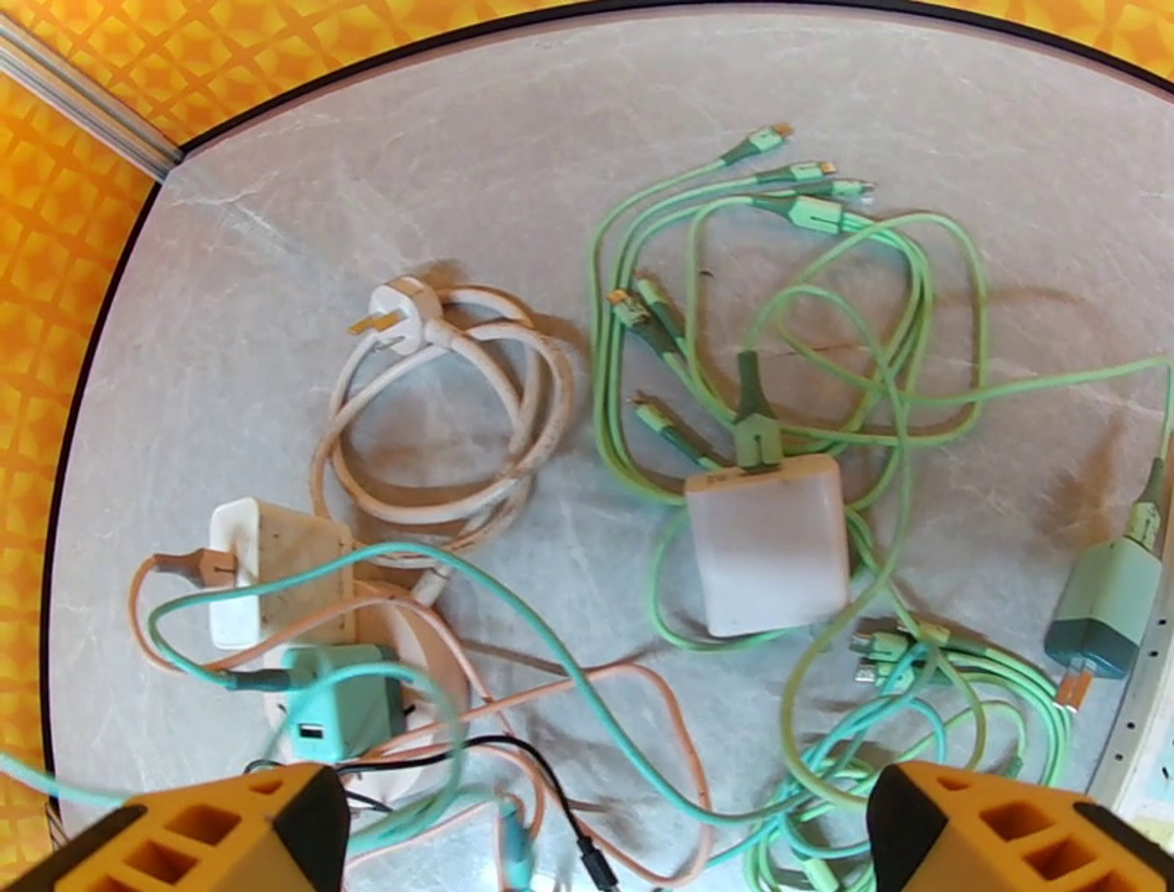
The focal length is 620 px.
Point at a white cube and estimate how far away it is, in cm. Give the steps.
Position in the image: (766, 540)
Edges: (694, 558), (845, 534)
Size in the image = √((845 − 694)² + (558 − 534)²) = 153 px
Real size ≈ 4.9 cm
Depth = focal length × real size ÷ size in the image = 620 × 4.9 ÷ 153 = 19.9 cm
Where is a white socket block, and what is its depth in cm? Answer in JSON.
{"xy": [273, 567], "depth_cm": 19.5}
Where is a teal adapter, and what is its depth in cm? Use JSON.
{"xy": [339, 704], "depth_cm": 18.4}
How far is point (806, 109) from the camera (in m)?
0.260
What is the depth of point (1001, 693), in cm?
18.8
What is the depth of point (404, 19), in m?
0.346
